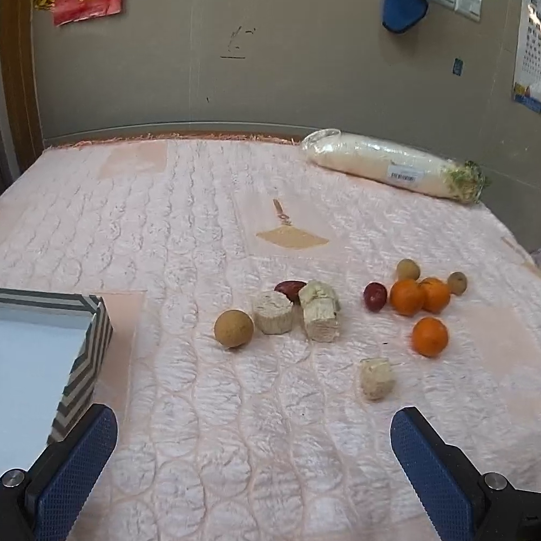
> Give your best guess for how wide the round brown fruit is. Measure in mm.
28 millimeters
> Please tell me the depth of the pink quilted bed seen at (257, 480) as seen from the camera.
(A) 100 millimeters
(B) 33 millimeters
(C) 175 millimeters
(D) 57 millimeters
C
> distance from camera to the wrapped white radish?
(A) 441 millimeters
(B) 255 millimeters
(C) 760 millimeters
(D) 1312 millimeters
A
